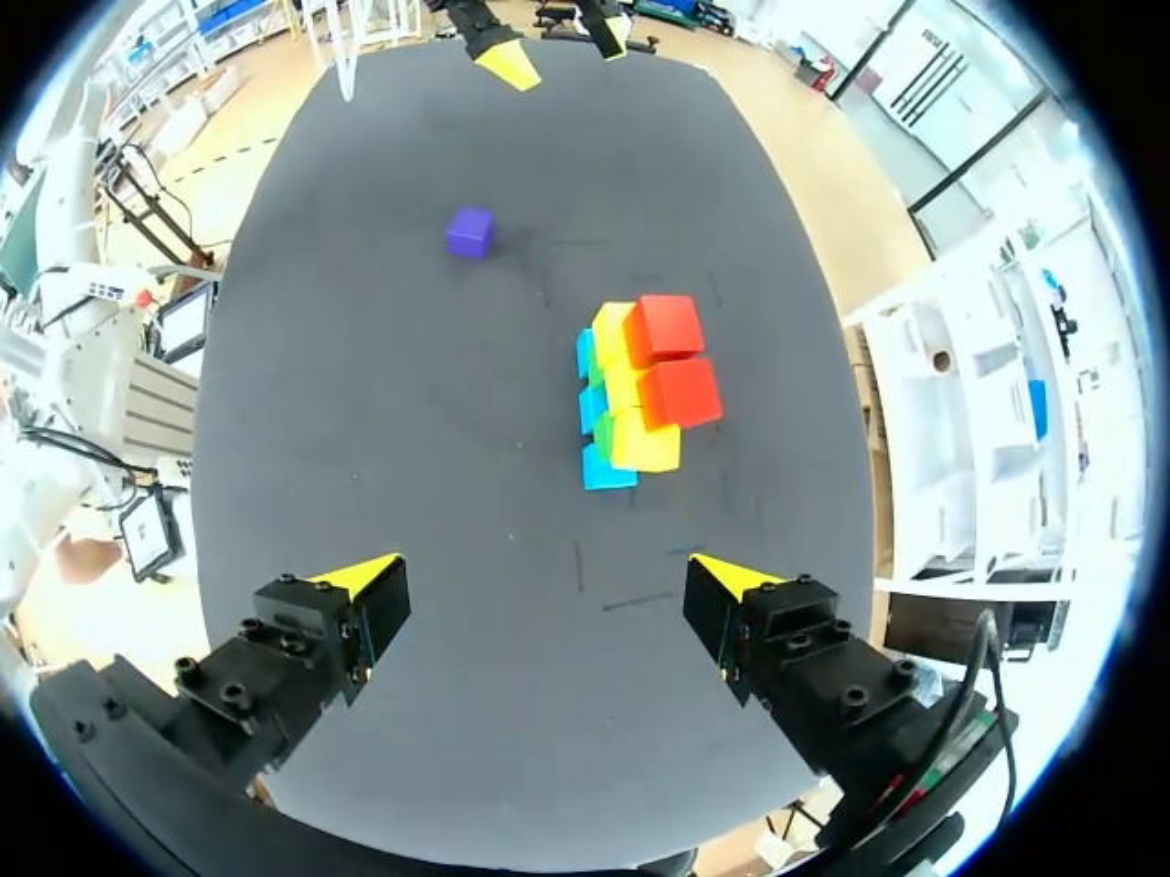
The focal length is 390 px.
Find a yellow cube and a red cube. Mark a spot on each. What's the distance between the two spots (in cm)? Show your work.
Yellow cube: at (644, 448), depth ~ 20.0 cm
Red cube: at (680, 393), depth ~ 17.5 cm
Difference in the image plane ~ 3.0 cm
Depth difference = 20.0 - 17.5 = 2.5 cm
Straight-line distance = sqrt(difference in the image plane**2 + depth difference**2) = sqrt(3.0**2 + 2.5**2) = 3.9 cm
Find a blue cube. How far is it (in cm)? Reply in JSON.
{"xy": [598, 475], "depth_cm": 25.1}
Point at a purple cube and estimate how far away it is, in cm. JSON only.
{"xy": [472, 227], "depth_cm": 27.2}
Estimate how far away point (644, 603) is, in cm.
26.9
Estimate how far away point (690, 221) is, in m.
0.35
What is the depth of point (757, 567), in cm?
28.9
